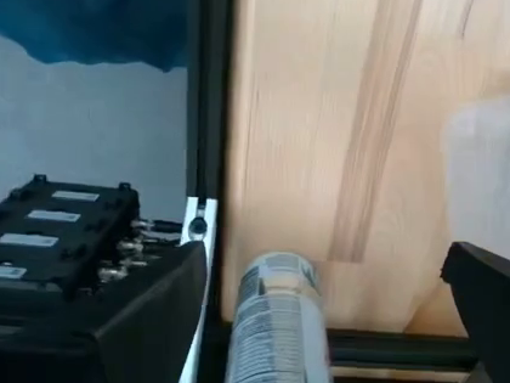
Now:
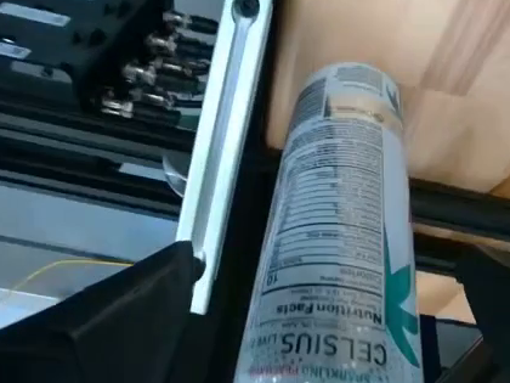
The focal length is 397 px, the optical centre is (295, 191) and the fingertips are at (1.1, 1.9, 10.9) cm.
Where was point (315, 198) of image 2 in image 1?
[255, 356]
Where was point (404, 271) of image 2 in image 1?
out of view
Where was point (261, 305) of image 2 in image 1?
out of view
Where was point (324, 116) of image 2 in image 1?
[259, 294]
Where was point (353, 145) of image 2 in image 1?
[280, 313]
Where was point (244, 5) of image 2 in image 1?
[196, 227]
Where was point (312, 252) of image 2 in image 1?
out of view
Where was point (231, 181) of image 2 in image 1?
[195, 353]
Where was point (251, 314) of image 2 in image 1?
out of view
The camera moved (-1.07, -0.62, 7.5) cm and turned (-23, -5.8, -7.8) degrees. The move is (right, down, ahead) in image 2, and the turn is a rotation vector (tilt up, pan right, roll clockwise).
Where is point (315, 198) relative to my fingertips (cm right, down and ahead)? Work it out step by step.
Same point in image 1: (255, 356)
Lens distortion: small
Without the rotation = (255, 356) rotated by (23, 5.8, 7.8) degrees = (287, 184)
Disparity in x = 287 - 315 = -28 px
Pixels from centre = 287 - 295 = -8 px
Depth = (focal length * move right - pixels from centre * move ahead) / disparity = (397 * (-1.07) - (-8) * 7.5) / (-28) = (-424.79 - (-60)) / (-28) = -364.79 / (-28) = 13.0 cm
Right of the camera = (x - centre x) * depth / focal length = (315 - 295) * 13.0 / 397 = 0.7 cm
Down from the camera = (y - centre y) * depth / focal length = (198 - 191) * 13.0 / 397 = 0.2 cm
From the fingertips = (right, down, depth) - fingertips = (0.7, 0.2, 13.0) - (1.1, 1.9, 10.9) = (-0.4, -1.7, 2.1) cm
Is that point where the fingertips would close? no
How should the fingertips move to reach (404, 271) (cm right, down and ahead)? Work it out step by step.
Same point in image 1: out of view, so can't triangulate
Estimated depth ~ 12.5 cm
Right of the camera = (x - centre x) * depth / focal length = (404 - 295) * 12.5 / 397 = 3.4 cm
Down from the camera = (y - centre y) * depth / focal length = (271 - 191) * 12.5 / 397 = 2.5 cm
From the fingertips = (right, down, depth) - fingertips = (3.4, 2.5, 12.5) - (1.1, 1.9, 10.9) = (2.3, 0.6, 1.6) cm
Is that point where the fingertips would close? maybe
